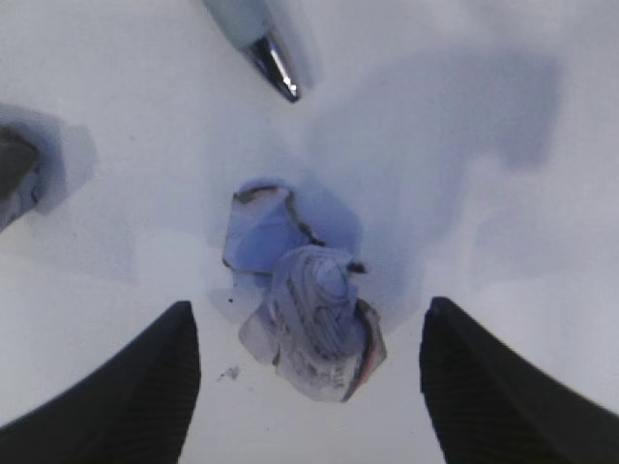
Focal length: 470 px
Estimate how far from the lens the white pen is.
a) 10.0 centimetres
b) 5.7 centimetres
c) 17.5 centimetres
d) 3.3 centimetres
a
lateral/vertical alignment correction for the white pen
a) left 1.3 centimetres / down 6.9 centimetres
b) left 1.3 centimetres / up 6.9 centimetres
b
